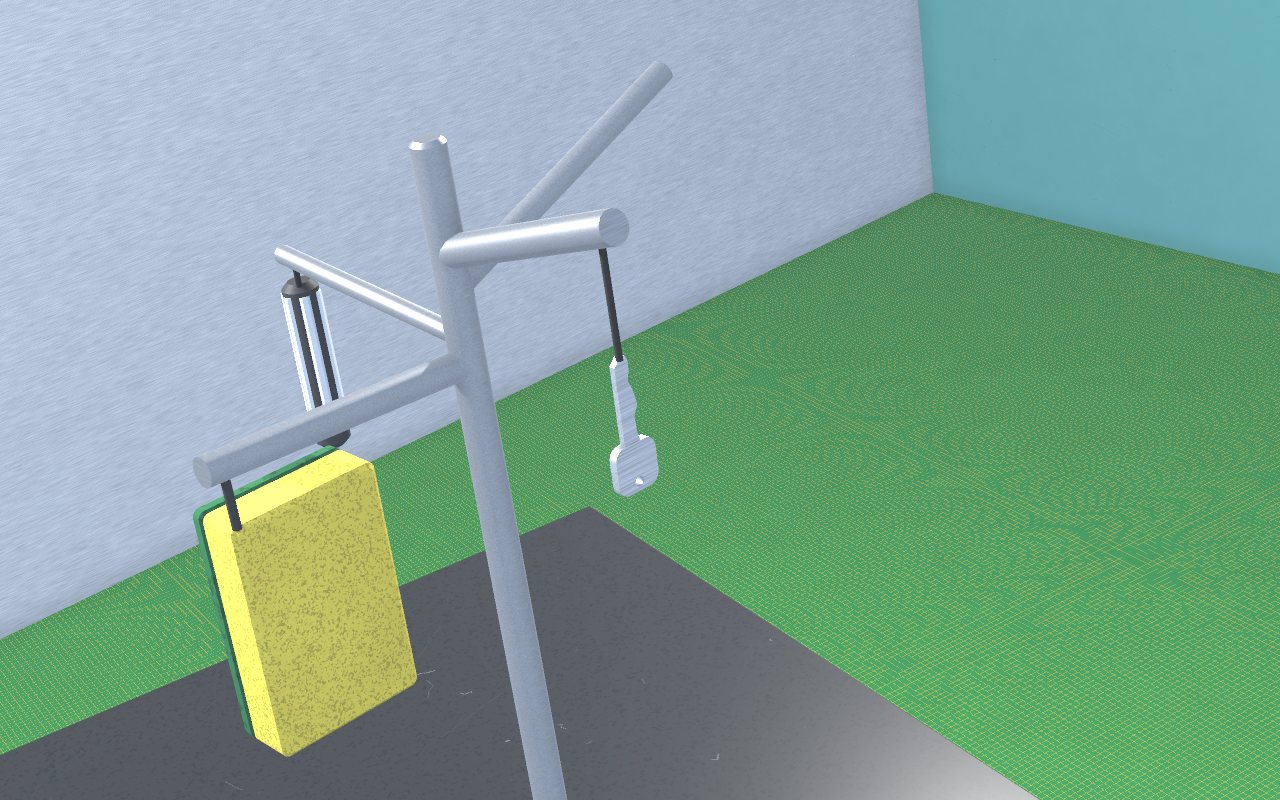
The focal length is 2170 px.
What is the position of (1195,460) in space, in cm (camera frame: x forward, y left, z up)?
(317.3, -81.4, -8.9)

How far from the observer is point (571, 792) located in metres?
1.149

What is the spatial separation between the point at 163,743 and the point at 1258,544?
6.653 feet

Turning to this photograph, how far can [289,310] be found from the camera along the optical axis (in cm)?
91.3

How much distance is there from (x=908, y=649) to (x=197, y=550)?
3.806 feet

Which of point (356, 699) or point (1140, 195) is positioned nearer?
point (356, 699)

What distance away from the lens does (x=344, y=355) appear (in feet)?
11.335

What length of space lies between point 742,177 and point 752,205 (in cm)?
6.2

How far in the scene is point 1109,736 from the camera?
2.595 m

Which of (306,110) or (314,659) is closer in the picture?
(314,659)

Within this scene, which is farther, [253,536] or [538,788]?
[538,788]

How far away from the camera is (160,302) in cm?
321.2

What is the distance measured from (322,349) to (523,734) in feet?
0.603

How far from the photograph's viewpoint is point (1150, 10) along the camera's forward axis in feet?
12.189

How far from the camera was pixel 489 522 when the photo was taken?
859mm

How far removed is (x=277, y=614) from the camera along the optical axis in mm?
799

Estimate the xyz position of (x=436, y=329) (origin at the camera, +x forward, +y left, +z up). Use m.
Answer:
(0.836, 0.079, 0.027)
